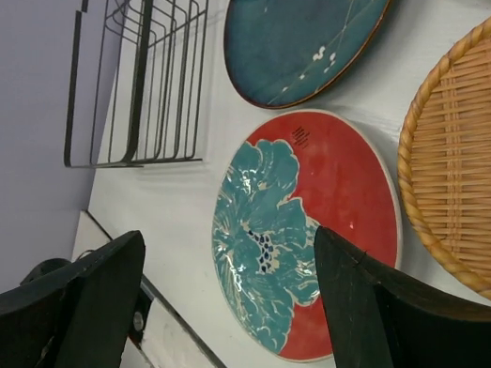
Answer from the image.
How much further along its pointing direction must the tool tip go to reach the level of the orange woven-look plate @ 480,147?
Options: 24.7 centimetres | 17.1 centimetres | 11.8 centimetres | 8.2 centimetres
8.2 centimetres
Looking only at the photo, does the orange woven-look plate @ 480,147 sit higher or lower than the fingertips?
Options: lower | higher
higher
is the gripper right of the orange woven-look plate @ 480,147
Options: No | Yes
No
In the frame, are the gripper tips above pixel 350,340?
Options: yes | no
yes
